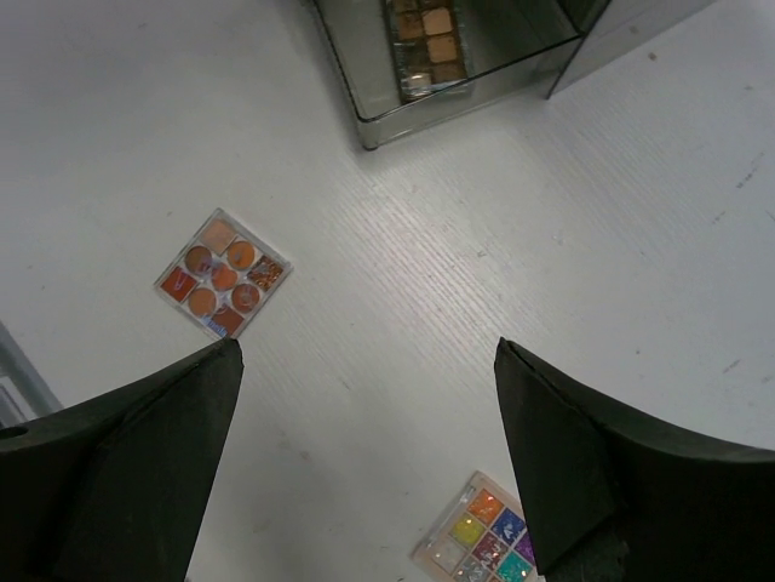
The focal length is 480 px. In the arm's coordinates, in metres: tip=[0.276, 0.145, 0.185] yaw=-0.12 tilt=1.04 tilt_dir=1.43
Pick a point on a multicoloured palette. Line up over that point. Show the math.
Multicoloured palette: at (477, 542)
Spot straight below the gripper: (372, 361)
Error right in the picture ≈ 0.069 m
Error up in the picture ≈ -0.116 m
Picture right, in the arm's axes = (cos(yaw), sin(yaw)) = (cos(-0.12), sin(-0.12)) = (0.993, -0.120)
Picture up, in the arm's axes = (-sin(yaw), cos(yaw)) = (0.120, 0.993)
Move = error right · picture right + error up · picture up = 0.069 · (0.993, -0.120) + (-0.116) · (0.120, 0.993) = (0.055, -0.123) m
New position = tip + move = (0.276, 0.145) + (0.055, -0.123) = (0.331, 0.022) m
Distance to move = √(0.055² + (-0.123)²) = 0.135 m
Already lined up (within 0.02 m)? 0.135 ≥ 0.02, so no
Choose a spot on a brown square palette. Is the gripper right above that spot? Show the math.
Brown square palette: at (227, 272)
Spot straight below the gripper: (372, 361)
Error right in the picture ≈ -0.099 m
Error up in the picture ≈ 0.060 m
Picture right, in the arm's axes = (cos(yaw), sin(yaw)) = (cos(-0.12), sin(-0.12)) = (0.993, -0.120)
Picture up, in the arm's axes = (-sin(yaw), cos(yaw)) = (0.120, 0.993)
Move = error right · picture right + error up · picture up = -0.099 · (0.993, -0.120) + 0.060 · (0.120, 0.993) = (-0.091, 0.071) m
New position = tip + move = (0.276, 0.145) + (-0.091, 0.071) = (0.185, 0.216) m
Distance to move = √((-0.091)² + 0.071²) = 0.115 m
Lined up (within 0.02 m)? 0.115 ≥ 0.02, so no
